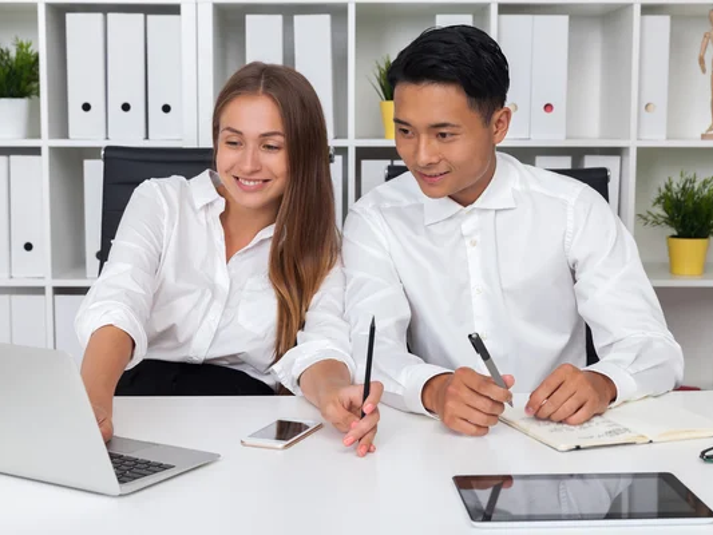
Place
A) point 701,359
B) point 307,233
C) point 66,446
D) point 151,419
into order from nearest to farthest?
point 66,446 → point 151,419 → point 307,233 → point 701,359

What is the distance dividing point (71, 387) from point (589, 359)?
123cm

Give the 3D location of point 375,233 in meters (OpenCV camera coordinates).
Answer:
(0.04, -0.07, 1.74)

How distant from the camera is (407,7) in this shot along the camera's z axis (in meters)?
2.63

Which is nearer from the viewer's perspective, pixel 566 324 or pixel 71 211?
pixel 566 324

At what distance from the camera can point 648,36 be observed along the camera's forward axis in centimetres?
259

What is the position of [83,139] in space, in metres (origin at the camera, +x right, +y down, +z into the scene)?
(-0.77, -0.36, 2.57)

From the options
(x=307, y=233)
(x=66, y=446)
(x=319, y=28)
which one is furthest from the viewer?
(x=319, y=28)

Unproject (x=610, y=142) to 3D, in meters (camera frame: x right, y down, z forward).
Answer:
(0.72, -0.36, 2.61)

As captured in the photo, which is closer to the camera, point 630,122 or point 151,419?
point 151,419

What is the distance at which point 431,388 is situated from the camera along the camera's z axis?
4.23ft

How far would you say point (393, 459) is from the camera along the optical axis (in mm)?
1076

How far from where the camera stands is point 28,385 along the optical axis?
930 millimetres

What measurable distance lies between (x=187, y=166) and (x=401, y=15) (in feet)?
3.35

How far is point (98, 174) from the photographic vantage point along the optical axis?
257 centimetres

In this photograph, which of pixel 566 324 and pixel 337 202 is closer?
pixel 566 324

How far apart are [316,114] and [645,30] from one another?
130cm

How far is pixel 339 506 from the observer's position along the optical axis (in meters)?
0.93

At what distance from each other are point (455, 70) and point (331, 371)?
0.56 m

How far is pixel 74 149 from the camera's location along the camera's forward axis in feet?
9.14

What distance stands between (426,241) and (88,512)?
3.20 feet

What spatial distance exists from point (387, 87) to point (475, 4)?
338mm

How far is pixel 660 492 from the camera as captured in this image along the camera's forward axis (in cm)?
96
